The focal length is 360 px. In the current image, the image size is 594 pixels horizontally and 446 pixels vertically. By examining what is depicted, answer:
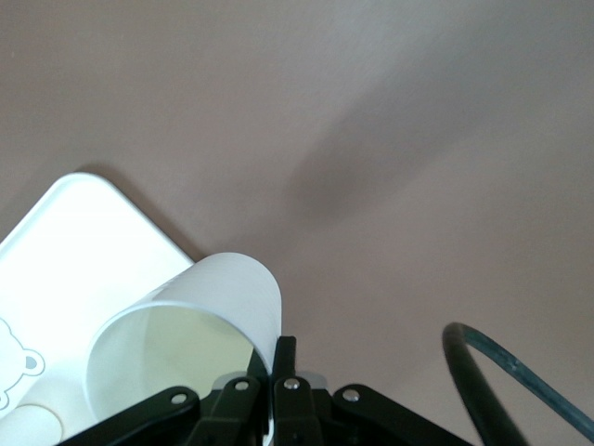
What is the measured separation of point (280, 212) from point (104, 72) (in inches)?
7.05

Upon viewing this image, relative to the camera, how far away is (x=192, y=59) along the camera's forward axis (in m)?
0.28

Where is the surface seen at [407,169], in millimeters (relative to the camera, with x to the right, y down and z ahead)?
(90, -45, 297)

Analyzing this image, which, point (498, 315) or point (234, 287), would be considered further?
point (498, 315)

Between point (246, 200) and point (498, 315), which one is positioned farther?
point (498, 315)

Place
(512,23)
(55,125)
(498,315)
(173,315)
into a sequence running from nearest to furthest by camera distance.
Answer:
(173,315) → (512,23) → (55,125) → (498,315)

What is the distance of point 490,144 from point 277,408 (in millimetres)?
274

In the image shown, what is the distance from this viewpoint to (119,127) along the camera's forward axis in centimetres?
29.4

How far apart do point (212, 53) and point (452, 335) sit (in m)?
0.26

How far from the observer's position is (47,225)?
313 millimetres

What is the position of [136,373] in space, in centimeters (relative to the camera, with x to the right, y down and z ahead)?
(-7.0, 6.4, 15.3)

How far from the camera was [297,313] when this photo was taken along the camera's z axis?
0.34 m

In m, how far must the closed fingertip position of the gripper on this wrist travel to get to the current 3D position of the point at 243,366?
0.04

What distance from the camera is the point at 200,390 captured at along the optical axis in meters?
0.17

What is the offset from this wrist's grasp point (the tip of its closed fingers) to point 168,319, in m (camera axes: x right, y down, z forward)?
(-0.055, -0.012, 0.016)

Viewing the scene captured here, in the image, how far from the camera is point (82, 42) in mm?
277

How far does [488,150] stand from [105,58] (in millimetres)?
315

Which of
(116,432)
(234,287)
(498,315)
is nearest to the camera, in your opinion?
(116,432)

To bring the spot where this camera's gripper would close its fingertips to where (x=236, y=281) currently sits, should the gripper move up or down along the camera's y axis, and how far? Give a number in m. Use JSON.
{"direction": "up", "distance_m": 0.035}

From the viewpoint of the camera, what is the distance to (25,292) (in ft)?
1.09

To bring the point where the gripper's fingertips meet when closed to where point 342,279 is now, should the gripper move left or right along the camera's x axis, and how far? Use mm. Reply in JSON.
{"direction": "right", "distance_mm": 50}

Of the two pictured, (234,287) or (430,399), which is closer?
(234,287)

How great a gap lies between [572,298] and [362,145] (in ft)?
0.79

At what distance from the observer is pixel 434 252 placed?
31.6cm

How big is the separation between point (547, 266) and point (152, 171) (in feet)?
1.16

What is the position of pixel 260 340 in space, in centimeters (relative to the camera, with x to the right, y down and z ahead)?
(-1.5, 4.4, 13.5)

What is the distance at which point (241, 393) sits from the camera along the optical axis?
0.11 m
